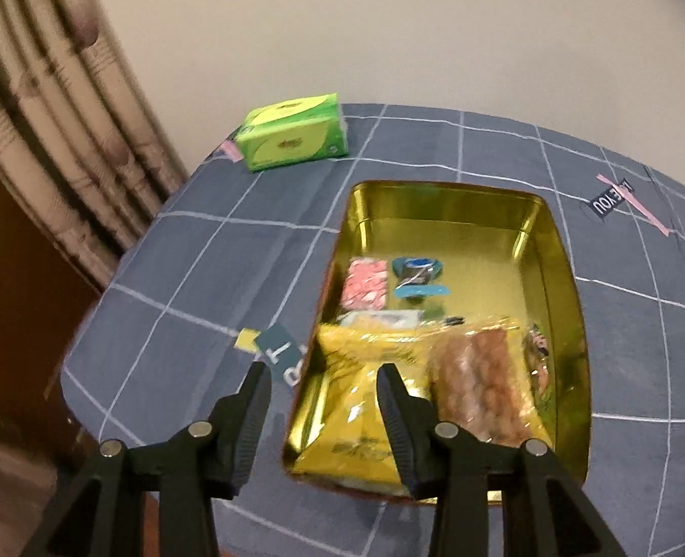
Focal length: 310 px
larger camera distance the pink packet at [367, 285] or the brown snack packet at [480, 383] ... the pink packet
the gold tin at [579, 368] distance to camera ... 15.1 cm
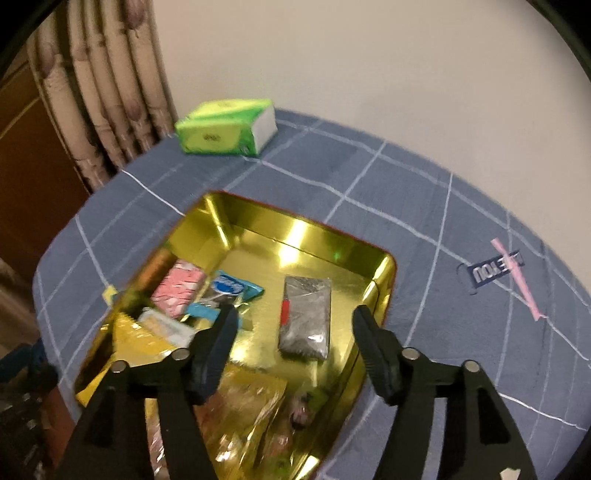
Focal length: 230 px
larger camera distance pixel [380, 167] or the grey packet at [306, 316] ... pixel [380, 167]
the pink packet at [178, 287] distance to camera ... 16.8 cm
